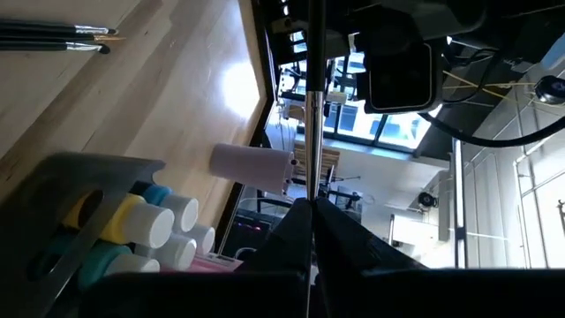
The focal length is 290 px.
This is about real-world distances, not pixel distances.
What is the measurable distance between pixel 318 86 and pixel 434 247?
504.0 centimetres

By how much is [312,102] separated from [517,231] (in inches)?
159.41

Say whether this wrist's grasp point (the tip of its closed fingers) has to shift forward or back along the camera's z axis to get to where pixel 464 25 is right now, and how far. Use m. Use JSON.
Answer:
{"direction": "forward", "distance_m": 0.037}

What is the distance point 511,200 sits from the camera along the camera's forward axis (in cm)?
332.5

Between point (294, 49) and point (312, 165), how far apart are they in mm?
154

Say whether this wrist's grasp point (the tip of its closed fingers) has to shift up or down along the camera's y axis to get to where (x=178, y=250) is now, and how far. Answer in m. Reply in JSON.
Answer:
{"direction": "down", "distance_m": 0.053}

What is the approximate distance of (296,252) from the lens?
6.4 cm

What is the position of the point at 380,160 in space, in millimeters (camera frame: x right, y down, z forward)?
(1536, 24, 4759)

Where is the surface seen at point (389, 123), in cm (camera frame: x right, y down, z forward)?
(160.5, -56.5, 453.6)

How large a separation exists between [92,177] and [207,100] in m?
0.253

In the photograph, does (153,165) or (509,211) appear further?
(509,211)

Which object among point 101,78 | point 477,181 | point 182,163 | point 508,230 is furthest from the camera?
point 477,181

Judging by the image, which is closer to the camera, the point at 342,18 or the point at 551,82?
the point at 342,18

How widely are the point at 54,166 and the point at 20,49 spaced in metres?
0.079

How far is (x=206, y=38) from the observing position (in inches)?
15.23

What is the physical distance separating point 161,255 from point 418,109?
22.1cm

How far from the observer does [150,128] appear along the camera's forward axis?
31.3cm

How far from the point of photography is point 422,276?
36 mm

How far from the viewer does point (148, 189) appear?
0.221 metres

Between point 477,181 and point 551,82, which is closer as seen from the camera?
point 551,82

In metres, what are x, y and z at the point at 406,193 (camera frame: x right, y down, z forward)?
(1.982, 0.589, 4.801)

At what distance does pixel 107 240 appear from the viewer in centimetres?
18.7

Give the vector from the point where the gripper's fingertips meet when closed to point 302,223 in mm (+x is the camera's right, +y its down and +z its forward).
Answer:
(-7, 0, -28)

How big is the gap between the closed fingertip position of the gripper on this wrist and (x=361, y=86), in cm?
14.5

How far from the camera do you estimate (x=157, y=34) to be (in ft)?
0.964

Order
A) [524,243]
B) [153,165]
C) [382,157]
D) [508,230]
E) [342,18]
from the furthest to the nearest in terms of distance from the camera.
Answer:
[382,157] → [508,230] → [524,243] → [153,165] → [342,18]

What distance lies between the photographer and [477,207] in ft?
12.776
